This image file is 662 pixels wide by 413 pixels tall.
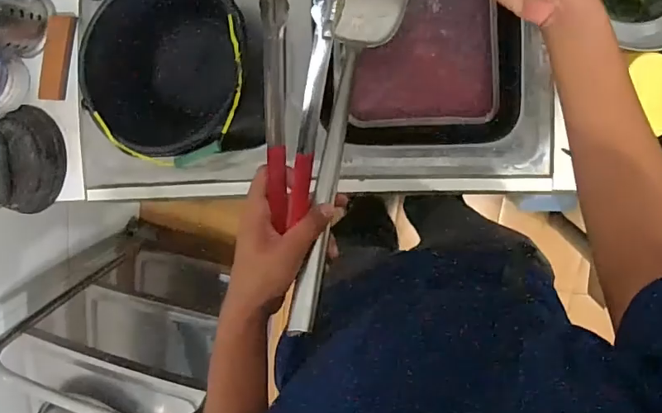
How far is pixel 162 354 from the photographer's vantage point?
1204 millimetres

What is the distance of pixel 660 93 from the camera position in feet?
1.839

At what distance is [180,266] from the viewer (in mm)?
1502

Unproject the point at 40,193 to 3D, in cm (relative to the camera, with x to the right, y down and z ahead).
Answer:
(-51.2, -3.0, 78.9)

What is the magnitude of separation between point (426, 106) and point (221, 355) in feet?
1.748

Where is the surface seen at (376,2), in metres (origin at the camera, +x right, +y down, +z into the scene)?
(0.060, -0.298, 0.695)

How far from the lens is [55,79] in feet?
2.502

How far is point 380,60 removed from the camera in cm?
80.0

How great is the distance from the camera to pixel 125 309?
118.0 cm

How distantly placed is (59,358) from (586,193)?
95.5cm

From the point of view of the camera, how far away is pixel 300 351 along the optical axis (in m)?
0.433

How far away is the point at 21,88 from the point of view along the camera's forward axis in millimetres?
752

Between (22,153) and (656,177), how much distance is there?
35.42 inches

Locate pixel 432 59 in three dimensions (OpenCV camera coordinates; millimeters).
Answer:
(159, -239, 784)

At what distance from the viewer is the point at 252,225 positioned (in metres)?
0.474
